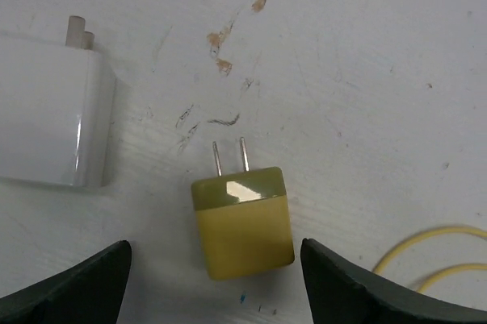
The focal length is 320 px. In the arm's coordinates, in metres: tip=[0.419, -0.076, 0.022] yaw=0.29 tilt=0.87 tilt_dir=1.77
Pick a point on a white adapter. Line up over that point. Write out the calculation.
White adapter: pixel (35, 112)
Where the gripper would land: (216, 246)
Gap right in the picture: about -0.072 m
Gap up in the picture: about 0.056 m
Picture right, in the arm's axes = (cos(yaw), sin(yaw)) = (cos(0.29), sin(0.29)) = (0.958, 0.286)
Picture up, in the arm's axes = (-sin(yaw), cos(yaw)) = (-0.286, 0.958)
Move = gap right * picture right + gap up * picture up = -0.072 * (0.958, 0.286) + 0.056 * (-0.286, 0.958) = (-0.085, 0.033) m
Goal = tip + move = (0.419, -0.076) + (-0.085, 0.033) = (0.334, -0.043) m
Length of the move = sqrt((-0.085)^2 + 0.033^2) = 0.091 m
Lined up before moving (within 0.02 m)? 0.091 >= 0.02, so no
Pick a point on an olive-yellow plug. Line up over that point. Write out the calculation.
Olive-yellow plug: pixel (243, 226)
Where the gripper would land: (216, 246)
Gap right in the picture: about 0.011 m
Gap up in the picture: about 0.011 m
Picture right, in the arm's axes = (cos(yaw), sin(yaw)) = (cos(0.29), sin(0.29)) = (0.958, 0.286)
Picture up, in the arm's axes = (-sin(yaw), cos(yaw)) = (-0.286, 0.958)
Move = gap right * picture right + gap up * picture up = 0.011 * (0.958, 0.286) + 0.011 * (-0.286, 0.958) = (0.007, 0.014) m
Goal = tip + move = (0.419, -0.076) + (0.007, 0.014) = (0.426, -0.062) m
Length of the move = sqrt(0.007^2 + 0.014^2) = 0.016 m
Lined up before moving (within 0.02 m)? 0.016 < 0.02, so yes
